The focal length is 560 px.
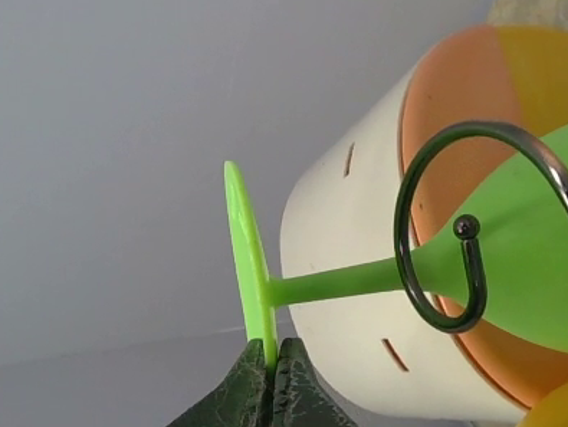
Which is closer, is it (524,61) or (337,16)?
(524,61)

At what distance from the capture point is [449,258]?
152mm

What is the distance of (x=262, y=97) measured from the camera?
20.48 inches

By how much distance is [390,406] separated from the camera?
36.4cm

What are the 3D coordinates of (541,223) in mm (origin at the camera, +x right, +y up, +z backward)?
(67, -3, -143)

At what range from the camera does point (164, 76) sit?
1.562ft

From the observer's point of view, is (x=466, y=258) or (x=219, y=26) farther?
(x=219, y=26)

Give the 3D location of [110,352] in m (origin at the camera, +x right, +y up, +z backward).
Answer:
(-0.197, -0.159, -0.633)

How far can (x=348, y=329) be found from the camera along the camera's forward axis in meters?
0.334

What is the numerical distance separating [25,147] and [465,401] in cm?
38.8

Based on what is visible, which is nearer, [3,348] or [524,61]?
[524,61]

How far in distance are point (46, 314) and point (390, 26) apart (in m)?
0.442

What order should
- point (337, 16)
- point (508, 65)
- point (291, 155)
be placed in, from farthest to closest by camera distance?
point (291, 155) > point (337, 16) > point (508, 65)

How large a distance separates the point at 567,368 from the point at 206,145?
0.376 m

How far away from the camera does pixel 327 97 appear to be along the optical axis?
0.545 metres

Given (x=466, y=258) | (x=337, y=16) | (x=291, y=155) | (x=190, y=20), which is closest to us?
(x=466, y=258)

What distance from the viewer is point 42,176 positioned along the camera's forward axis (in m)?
0.489

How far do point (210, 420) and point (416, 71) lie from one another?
9.58 inches

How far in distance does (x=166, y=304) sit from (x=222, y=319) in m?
0.082

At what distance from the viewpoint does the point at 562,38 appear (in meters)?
0.334

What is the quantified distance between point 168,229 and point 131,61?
17.8 cm

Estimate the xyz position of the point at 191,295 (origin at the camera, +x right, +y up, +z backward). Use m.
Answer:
(-0.105, -0.095, -0.643)

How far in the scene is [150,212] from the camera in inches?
21.72
